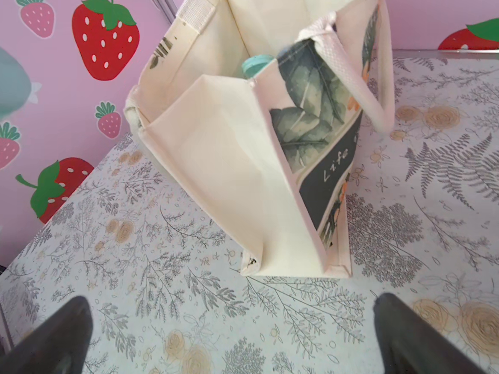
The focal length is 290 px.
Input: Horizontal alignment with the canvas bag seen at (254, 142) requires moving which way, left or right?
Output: right
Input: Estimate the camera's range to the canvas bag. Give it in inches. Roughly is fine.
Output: 9
